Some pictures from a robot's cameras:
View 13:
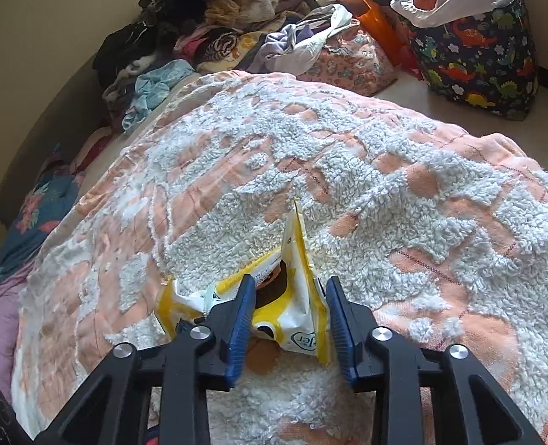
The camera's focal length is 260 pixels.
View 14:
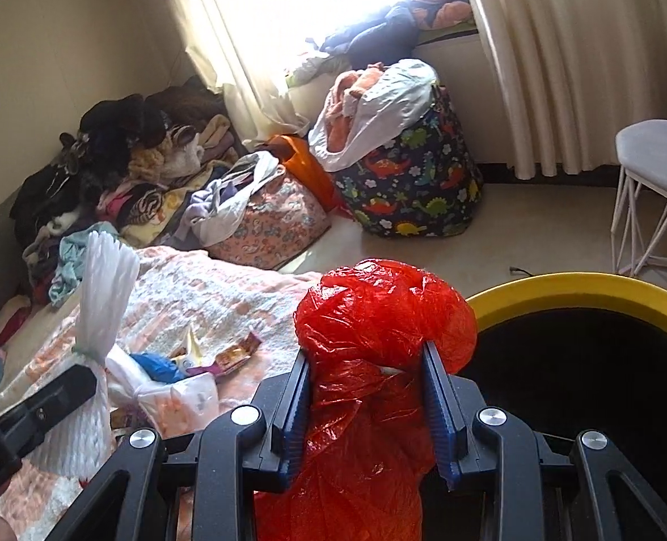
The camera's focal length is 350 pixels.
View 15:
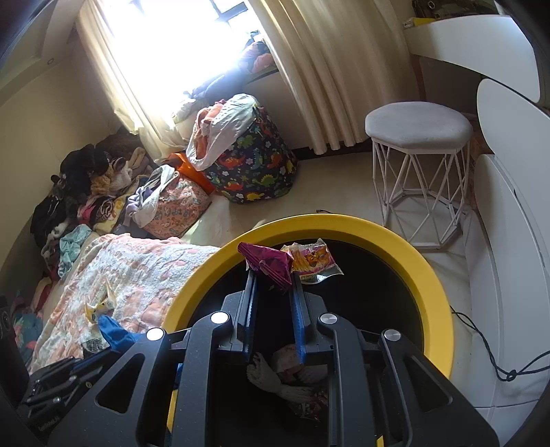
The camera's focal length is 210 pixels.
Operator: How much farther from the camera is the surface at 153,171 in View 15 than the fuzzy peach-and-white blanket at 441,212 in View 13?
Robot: 151.4 cm
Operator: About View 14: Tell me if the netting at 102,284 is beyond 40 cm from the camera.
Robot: nope
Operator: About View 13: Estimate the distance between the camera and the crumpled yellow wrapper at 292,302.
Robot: 10.6 cm
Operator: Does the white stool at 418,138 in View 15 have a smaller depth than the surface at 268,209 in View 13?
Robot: nope
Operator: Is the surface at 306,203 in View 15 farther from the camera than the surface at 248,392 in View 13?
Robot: yep
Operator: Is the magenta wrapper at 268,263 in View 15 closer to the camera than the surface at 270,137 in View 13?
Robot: yep
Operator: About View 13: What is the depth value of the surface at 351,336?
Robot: 7.4 cm
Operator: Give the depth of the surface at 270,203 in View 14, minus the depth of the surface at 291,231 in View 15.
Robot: 119.2 cm
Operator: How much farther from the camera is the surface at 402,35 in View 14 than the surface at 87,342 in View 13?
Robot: 88.2 cm
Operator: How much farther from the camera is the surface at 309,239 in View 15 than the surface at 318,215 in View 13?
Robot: 8.3 cm
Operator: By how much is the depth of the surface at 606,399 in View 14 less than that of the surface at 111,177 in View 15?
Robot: 111.9 cm
